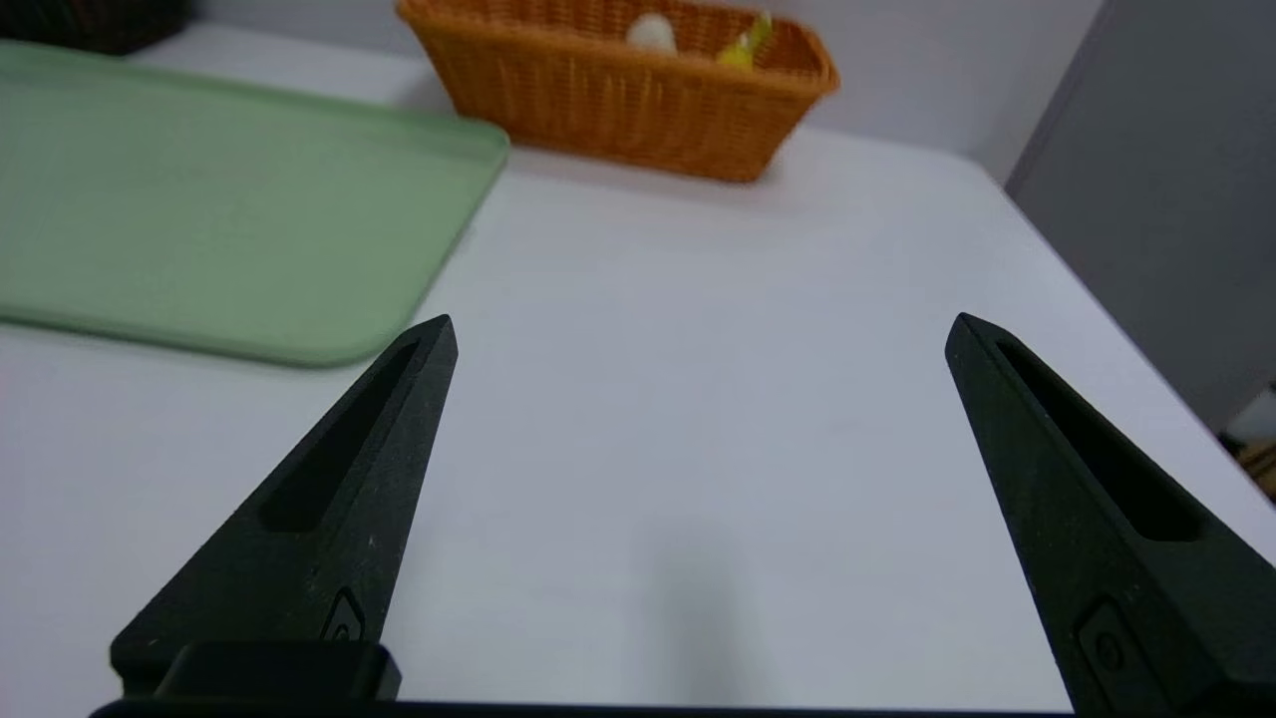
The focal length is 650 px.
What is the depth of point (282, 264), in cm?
30.9
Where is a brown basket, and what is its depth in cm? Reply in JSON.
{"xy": [542, 73], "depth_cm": 41.9}
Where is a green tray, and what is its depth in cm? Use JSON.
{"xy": [236, 215], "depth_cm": 33.5}
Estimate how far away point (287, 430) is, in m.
0.24
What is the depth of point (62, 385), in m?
0.24
